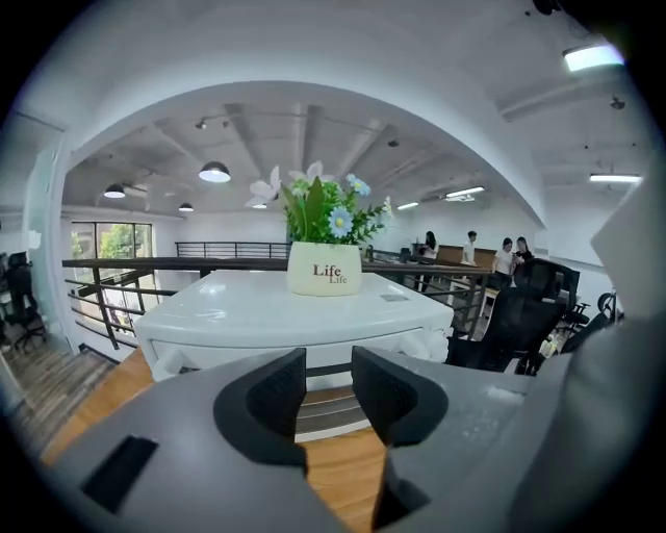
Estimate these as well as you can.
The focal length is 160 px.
Query: Estimate the distance from the camera to the spot at pixel 223,141. Tell me briefly.
Result: 243.4 cm or so.
Query: In three-dimensional space, how far apart are the spot at pixel 438,325 and the spot at pixel 375,199? Tell me briefly.
Result: 571.6 cm or so.
Query: Tell me how far into the scene the spot at pixel 438,325 sits, measured from the camera. Tell me briefly.
Result: The spot at pixel 438,325 sits about 20.2 cm away.
Query: distance camera the spot at pixel 374,210
Tell me briefly.
Result: The camera is 23.9 cm from the spot at pixel 374,210.
Query: Of the two, the spot at pixel 398,366 and the spot at pixel 189,303, which one is farther back? Tell me briefly.
Result: It's the spot at pixel 189,303.
Query: please estimate depth for the spot at pixel 375,199
Tell me briefly.
Result: Looks like 518.1 cm.
Query: Checking: how far is the spot at pixel 245,370 from my camera right now? Tell me briefly.
Result: 6.6 cm, roughly.
Query: What is the Euclidean distance between the spot at pixel 189,303 and the spot at pixel 374,210? Tell me briefly.
Result: Around 28.9 cm.
